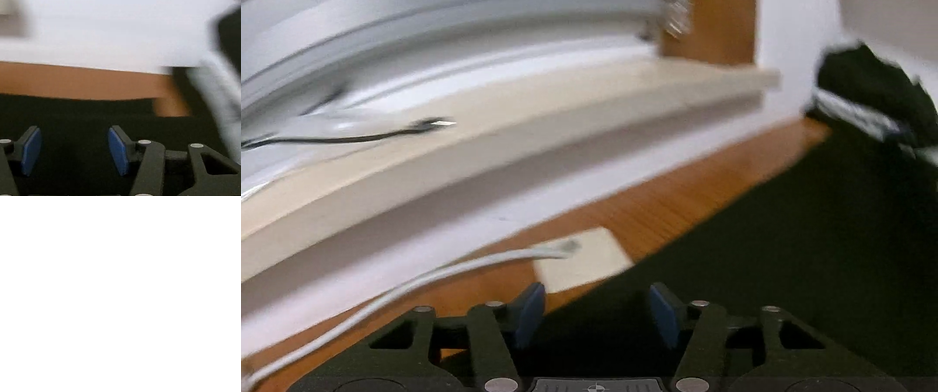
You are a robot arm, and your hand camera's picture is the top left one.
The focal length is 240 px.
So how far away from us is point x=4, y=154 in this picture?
7.9 cm.

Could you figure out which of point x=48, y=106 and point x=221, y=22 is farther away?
Point x=221, y=22.

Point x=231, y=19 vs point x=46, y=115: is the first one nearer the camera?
No.

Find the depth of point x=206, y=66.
36.2 cm.

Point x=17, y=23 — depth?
29.5 cm.

